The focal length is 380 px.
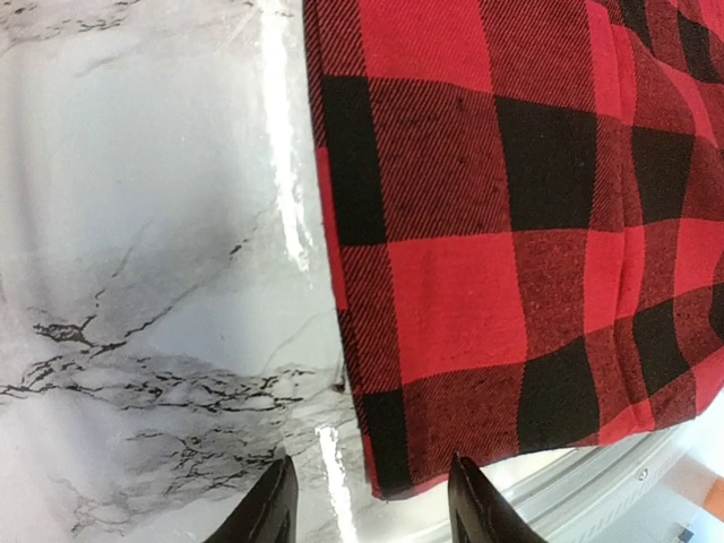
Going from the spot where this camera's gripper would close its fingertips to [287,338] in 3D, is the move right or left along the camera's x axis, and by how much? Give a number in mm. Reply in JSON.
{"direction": "left", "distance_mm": 21}

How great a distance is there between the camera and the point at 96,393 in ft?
0.25

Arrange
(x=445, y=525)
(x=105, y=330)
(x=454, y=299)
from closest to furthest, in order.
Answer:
(x=105, y=330), (x=454, y=299), (x=445, y=525)

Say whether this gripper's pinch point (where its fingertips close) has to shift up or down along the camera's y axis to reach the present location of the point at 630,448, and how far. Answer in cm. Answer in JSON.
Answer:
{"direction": "down", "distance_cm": 5.2}

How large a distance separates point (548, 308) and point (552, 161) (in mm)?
45

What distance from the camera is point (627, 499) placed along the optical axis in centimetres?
20.8

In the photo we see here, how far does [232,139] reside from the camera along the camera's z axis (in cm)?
7.6

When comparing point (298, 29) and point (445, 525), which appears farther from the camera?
point (445, 525)

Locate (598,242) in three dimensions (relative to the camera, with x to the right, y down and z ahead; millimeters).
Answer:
(81, -13, 117)

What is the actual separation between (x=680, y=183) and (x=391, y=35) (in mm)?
147

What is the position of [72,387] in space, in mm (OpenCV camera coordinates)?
(-73, 27, 72)

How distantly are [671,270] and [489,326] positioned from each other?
0.385ft

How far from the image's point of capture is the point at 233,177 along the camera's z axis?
0.08 meters

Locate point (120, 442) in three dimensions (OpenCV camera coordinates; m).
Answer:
(-0.065, 0.043, 0.079)

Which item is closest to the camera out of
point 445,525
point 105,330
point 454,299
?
point 105,330

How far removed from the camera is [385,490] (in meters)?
0.11

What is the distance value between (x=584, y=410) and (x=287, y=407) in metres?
0.10

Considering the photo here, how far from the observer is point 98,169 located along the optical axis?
0.07m

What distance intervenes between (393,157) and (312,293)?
37 mm

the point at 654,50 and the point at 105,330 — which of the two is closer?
the point at 105,330

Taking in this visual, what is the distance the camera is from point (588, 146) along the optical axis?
0.11 meters

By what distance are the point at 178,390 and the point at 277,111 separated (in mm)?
70

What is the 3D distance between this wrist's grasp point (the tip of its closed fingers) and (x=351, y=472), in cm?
1.5

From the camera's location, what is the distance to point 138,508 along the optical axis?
0.275ft

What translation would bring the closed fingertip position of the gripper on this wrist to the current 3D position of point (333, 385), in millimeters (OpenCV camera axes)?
(-10, -25, 4)

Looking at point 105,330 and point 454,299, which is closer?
point 105,330

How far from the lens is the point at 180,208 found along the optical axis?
7.5cm
